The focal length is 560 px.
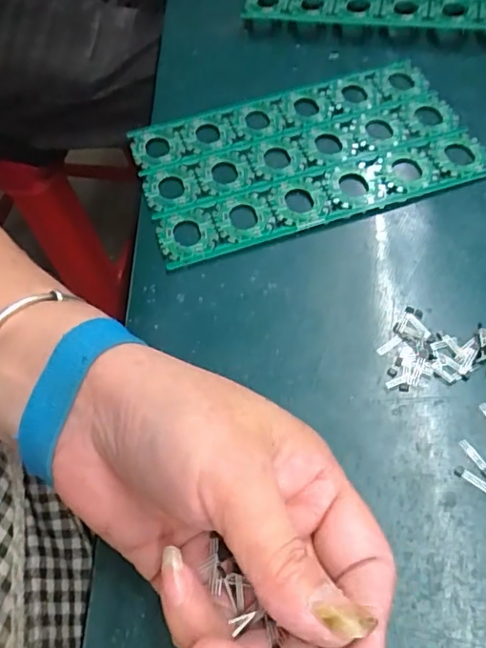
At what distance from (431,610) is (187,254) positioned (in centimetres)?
20.6

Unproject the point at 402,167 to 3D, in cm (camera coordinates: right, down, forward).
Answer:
(9.8, -9.7, 34.4)

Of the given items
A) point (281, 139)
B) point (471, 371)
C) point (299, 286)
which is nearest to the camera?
point (471, 371)

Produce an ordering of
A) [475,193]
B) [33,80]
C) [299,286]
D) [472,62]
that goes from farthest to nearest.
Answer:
[33,80] > [472,62] > [475,193] > [299,286]

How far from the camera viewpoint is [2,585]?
255 mm

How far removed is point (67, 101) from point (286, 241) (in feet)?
1.462

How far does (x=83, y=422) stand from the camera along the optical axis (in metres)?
0.188

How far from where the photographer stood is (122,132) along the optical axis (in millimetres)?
693

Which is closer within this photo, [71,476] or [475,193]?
[71,476]

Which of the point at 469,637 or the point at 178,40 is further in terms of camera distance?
the point at 178,40

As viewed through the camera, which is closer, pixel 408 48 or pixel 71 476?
pixel 71 476

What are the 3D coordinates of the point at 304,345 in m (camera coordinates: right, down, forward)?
(0.031, 0.011, 0.279)

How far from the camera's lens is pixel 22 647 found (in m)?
0.246

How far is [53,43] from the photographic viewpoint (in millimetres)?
635

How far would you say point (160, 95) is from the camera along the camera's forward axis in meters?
0.460

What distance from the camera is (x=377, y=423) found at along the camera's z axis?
255mm

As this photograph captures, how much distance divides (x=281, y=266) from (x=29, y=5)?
544mm

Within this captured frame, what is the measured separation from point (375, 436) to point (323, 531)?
80 mm

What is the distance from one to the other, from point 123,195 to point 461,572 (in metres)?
1.302

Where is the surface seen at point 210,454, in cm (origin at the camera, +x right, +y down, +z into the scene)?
(-1.0, 3.8, 16.3)

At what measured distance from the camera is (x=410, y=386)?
0.862 ft

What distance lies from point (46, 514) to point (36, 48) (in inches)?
21.99

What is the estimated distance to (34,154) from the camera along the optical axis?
2.664 feet
